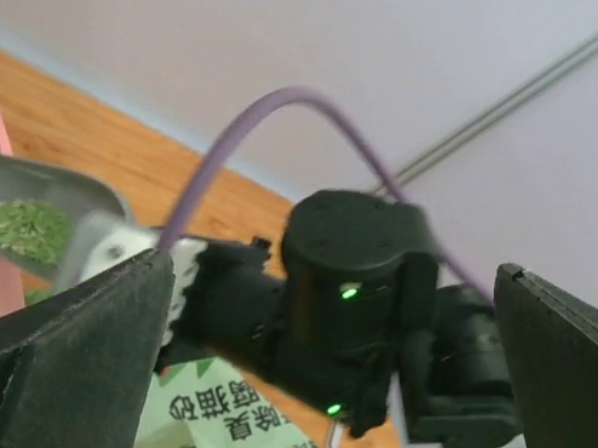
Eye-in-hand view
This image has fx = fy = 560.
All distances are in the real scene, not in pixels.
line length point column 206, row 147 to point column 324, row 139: 23.0 cm
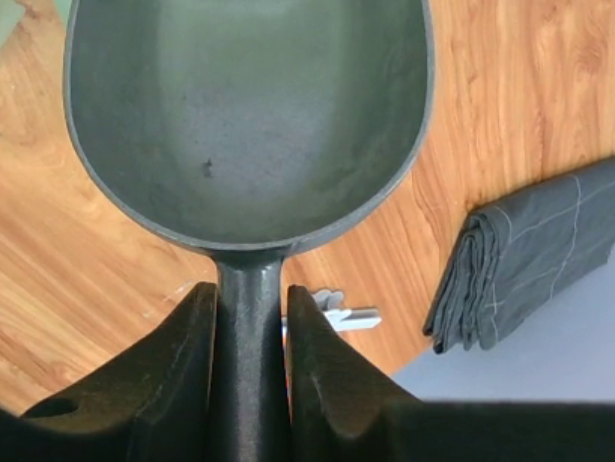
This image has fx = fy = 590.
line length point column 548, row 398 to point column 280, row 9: 59.7 cm
